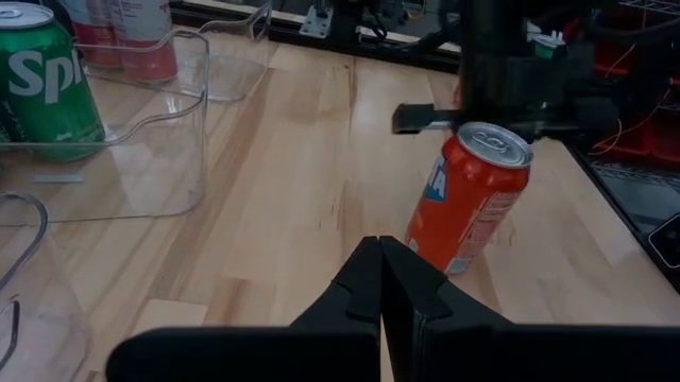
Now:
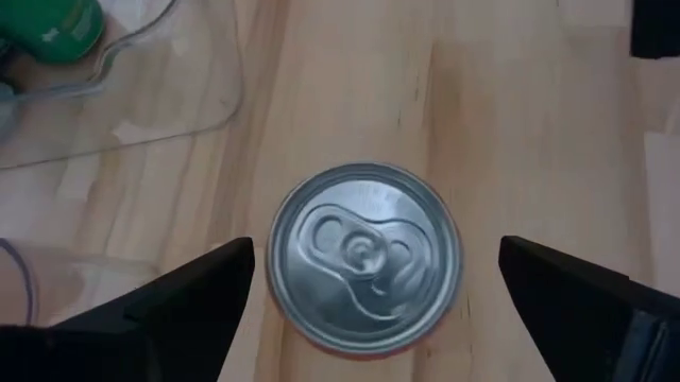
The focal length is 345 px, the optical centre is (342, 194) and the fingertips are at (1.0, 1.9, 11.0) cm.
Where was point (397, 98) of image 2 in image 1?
[319, 210]
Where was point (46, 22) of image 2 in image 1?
[64, 128]
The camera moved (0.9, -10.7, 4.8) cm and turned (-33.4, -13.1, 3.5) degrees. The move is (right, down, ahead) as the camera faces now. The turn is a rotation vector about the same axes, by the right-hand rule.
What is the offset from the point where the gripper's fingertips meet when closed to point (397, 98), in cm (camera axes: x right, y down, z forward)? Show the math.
Same point in image 1: (319, 210)
Lens distortion: small
Corrected for the turn = (319, 210) rotated by (33.4, 13.1, -3.5) degrees = (398, -14)
Shift in y = -14 - 98 = -112 px
Pixels from centre = -14 - 194 = -208 px
Depth = (focal length × move down - pixels from centre × move ahead) / shift = (345 × (-10.7) - (-208) × 4.8) / (-112) = (-3691.5 - (-998.4)) / (-112) = -2693.1 / (-112) = 24.0 cm
Right of the camera = (x - centre x) × depth / focal length = (397 - 342) × 24.0 / 345 = 3.8 cm
Down from the camera = (y - centre y) × depth / focal length = (98 - 194) × 24.0 / 345 = -6.7 cm
From the fingertips = (right, down, depth) - fingertips = (3.8, -6.7, 24.0) - (1.0, 1.9, 11.0) = (2.8, -8.6, 13.0) cm
Between the fingers? no
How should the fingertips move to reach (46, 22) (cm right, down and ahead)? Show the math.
Same point in image 1: (64, 128)
Lens distortion: small
Corrected for the turn = (64, 128) rotated by (33.4, 13.1, -3.5) degrees = (106, -83)
Shift in y = -83 - 22 = -105 px
Pixels from centre = -83 - 194 = -277 px
Depth = (focal length × move down - pixels from centre × move ahead) / shift = (345 × (-10.7) - (-277) × 4.8) / (-105) = (-3691.5 - (-1329.6)) / (-105) = -2361.9 / (-105) = 22.5 cm
Right of the camera ≈ -19.5 cm
Down from the camera ≈ -11.3 cm
From the fingertips = (right, down, depth) - fingertips = (-19.5, -11.3, 22.5) - (1.0, 1.9, 11.0) = (-20.5, -13.2, 11.5) cm
Between the fingers? no
